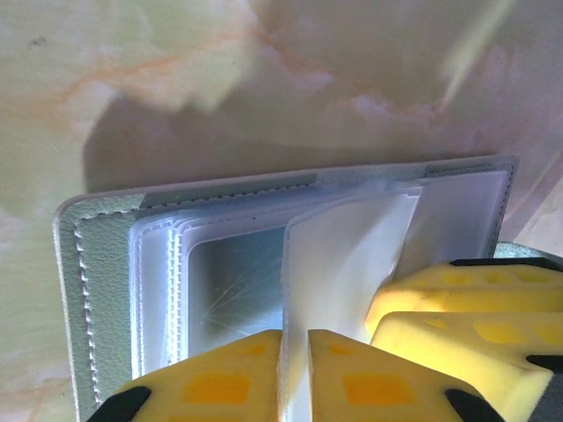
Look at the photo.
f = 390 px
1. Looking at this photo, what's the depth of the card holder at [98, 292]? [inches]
3 inches or so.
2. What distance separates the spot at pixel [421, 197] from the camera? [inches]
Looks like 5 inches.
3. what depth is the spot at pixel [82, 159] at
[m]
It's 0.07 meters away.
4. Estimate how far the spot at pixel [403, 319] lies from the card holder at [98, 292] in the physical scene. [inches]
About 3 inches.
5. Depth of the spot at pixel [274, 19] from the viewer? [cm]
I'd estimate 8 centimeters.
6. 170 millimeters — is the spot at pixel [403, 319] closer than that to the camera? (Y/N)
Y
